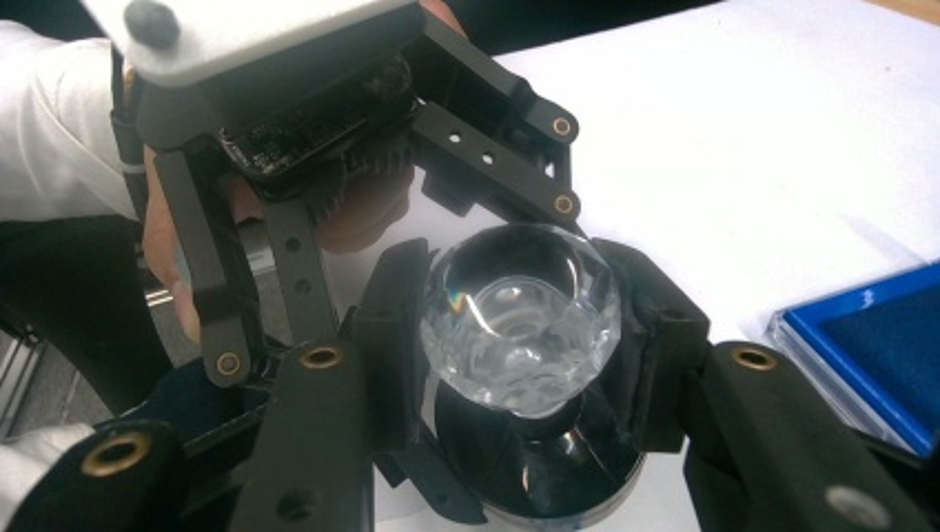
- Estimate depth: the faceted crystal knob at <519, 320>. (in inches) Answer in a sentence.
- The distance between the lens and the faceted crystal knob at <519, 320> is 3.2 in.
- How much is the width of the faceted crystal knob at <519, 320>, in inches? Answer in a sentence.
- The physical width of the faceted crystal knob at <519, 320> comes out to 1.4 in.
